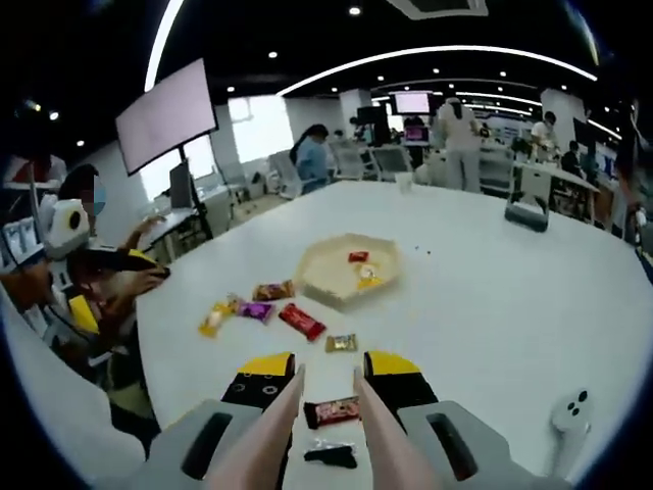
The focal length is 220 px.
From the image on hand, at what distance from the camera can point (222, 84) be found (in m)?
2.914

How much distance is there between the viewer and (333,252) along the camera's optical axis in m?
0.500

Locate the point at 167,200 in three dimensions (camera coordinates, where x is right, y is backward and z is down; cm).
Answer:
(-209.8, -215.1, -67.7)

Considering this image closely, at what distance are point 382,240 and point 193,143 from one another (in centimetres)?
499.2

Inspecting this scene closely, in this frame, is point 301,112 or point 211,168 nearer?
point 211,168

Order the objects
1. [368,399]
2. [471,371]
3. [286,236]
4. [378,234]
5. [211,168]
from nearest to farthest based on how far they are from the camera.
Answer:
[368,399], [471,371], [378,234], [286,236], [211,168]

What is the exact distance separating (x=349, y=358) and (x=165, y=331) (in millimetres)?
385

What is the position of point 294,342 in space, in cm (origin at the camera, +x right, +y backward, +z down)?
(-5.4, -30.2, 13.4)

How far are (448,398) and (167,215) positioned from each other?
1.336 meters

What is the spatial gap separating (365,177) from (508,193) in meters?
1.755

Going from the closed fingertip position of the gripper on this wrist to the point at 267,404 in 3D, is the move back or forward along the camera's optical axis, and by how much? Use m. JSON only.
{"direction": "back", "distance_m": 0.069}

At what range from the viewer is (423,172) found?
214.5cm

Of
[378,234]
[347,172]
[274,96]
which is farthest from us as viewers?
[274,96]

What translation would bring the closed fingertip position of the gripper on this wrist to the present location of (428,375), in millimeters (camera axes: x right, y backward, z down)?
(109, -89, 96)

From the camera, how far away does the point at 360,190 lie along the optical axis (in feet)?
3.250

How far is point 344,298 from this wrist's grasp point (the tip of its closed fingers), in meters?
0.209

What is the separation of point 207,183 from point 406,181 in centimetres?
462.6

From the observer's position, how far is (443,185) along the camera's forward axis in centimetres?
224.3

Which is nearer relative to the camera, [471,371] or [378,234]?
[471,371]

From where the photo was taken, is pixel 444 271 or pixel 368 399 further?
pixel 444 271

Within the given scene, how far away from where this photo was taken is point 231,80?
9.521 feet

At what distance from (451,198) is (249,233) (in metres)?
0.782

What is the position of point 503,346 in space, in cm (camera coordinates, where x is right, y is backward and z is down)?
(24.4, -21.0, 13.2)

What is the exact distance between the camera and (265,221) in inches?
32.35

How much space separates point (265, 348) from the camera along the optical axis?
0.971 ft

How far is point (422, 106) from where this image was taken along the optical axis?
2137 millimetres

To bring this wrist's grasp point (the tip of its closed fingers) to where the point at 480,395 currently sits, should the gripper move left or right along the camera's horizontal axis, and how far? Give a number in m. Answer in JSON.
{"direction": "right", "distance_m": 0.166}
